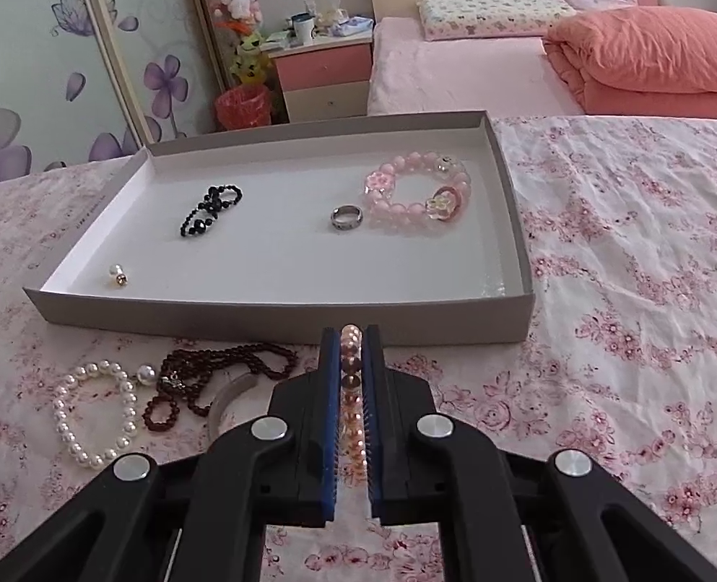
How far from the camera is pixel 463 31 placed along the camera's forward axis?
4.816ft

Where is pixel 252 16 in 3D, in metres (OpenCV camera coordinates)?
(-0.509, -1.289, 1.782)

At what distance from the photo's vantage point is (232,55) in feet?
6.345

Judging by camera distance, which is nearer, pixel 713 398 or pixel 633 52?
pixel 713 398

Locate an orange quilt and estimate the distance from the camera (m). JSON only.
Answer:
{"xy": [670, 56], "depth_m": 0.781}

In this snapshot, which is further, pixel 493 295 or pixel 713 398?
pixel 493 295

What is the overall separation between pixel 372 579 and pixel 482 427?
0.082 metres

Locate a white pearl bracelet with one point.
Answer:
[96, 410]

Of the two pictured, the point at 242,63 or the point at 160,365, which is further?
the point at 242,63

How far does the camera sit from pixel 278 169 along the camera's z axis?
368mm

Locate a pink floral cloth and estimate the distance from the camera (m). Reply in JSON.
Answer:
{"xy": [677, 302], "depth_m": 0.208}

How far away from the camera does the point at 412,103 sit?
1135 millimetres

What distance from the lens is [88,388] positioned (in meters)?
0.232

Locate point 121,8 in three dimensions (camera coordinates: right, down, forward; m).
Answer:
(-0.915, -1.045, 1.268)

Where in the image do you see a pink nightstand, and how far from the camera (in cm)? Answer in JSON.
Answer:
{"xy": [323, 71], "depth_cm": 178.9}

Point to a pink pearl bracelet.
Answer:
(350, 396)

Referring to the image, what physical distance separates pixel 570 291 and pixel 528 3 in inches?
71.97

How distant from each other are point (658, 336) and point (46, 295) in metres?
0.371

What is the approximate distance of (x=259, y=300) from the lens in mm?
265

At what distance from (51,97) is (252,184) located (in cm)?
121.4

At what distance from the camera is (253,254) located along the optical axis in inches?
11.68

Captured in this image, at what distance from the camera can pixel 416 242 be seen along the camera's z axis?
27.9 cm
